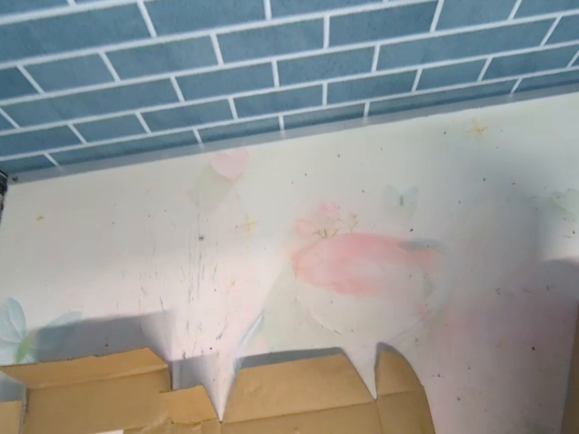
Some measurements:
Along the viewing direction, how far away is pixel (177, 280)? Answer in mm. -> ~409 millimeters
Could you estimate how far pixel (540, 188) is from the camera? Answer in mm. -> ~426 millimeters
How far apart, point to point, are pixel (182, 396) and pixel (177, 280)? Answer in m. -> ~0.134 meters
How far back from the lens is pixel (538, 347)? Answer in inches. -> ~13.4 inches
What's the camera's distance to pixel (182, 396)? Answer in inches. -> ~12.4 inches
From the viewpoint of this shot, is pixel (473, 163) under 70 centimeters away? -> yes
